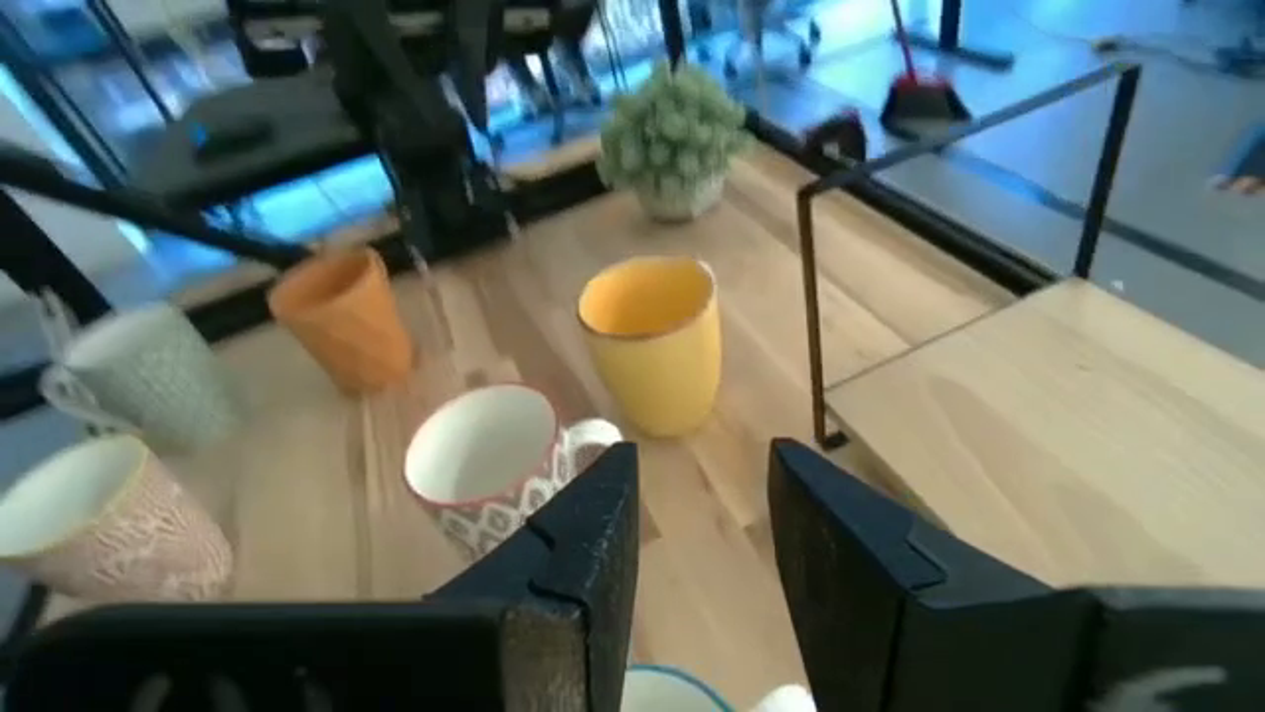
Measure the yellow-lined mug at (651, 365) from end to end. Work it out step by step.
Actual span ≈ 12.1 cm
Edges: (644, 257), (657, 436)
Span in the image = √((657 − 644)² + (436 − 257)²) = 179 px
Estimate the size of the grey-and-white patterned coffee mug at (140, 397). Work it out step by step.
Actual span ≈ 11.3 cm
Edges: (100, 321), (167, 447)
Span in the image = √((167 − 100)² + (447 − 321)²) = 143 px
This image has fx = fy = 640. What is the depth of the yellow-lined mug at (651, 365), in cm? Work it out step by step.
Distance from the camera = focal length × actual span ÷ span in the image = 640 × 12.1 ÷ 179 = 43.3 cm
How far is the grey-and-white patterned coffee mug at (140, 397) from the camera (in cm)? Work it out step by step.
Distance from the camera = focal length × actual span ÷ span in the image = 640 × 11.3 ÷ 143 = 50.6 cm
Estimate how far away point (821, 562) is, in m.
0.080
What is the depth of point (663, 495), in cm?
41.0
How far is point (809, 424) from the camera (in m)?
0.429
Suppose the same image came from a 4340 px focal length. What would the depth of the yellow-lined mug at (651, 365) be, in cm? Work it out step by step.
Distance from the camera = focal length × actual span ÷ span in the image = 4340 × 12.1 ÷ 179 = 293.4 cm
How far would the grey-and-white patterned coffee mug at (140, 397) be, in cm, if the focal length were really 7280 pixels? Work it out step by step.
Distance from the camera = focal length × actual span ÷ span in the image = 7280 × 11.3 ÷ 143 = 575.3 cm
